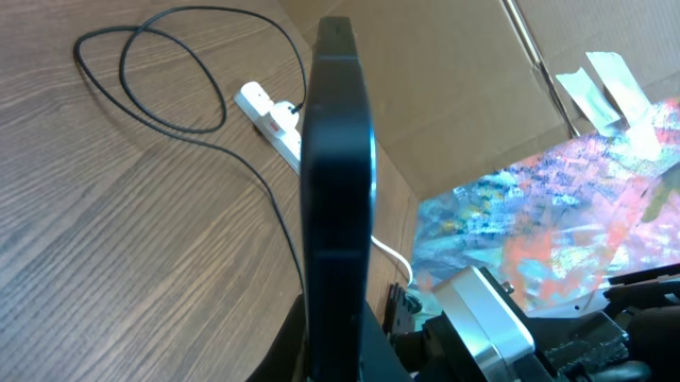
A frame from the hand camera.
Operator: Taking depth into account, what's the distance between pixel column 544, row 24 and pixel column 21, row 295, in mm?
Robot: Roughly 969 millimetres
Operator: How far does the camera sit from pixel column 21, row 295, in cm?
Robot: Roughly 28.1 centimetres
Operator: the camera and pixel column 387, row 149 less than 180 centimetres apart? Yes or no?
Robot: Yes
